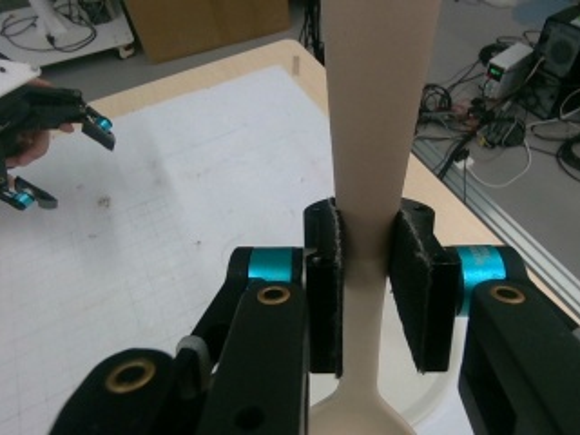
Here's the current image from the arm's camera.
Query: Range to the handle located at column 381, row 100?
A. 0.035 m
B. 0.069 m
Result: B
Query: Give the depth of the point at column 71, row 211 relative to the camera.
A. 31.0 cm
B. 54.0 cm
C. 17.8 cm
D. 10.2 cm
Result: B
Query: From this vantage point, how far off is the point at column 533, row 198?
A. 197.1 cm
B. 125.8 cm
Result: B
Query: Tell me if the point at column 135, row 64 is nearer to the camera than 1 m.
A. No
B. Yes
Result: A
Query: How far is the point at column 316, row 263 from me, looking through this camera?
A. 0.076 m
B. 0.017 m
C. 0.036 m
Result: A
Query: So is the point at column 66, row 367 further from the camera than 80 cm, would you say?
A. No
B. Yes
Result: A
